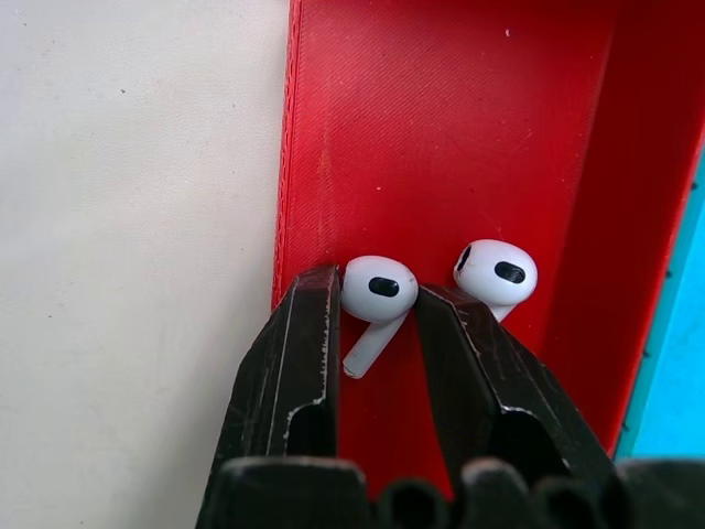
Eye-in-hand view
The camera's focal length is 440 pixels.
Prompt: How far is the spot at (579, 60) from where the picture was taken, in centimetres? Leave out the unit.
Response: 9.7

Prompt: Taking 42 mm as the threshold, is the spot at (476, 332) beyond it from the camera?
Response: Yes

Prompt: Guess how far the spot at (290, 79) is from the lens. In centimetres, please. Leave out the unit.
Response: 9.4

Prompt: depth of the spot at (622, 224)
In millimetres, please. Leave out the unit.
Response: 91

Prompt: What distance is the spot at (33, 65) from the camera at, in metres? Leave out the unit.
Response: 0.094

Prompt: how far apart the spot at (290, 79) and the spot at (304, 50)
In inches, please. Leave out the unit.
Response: 0.3

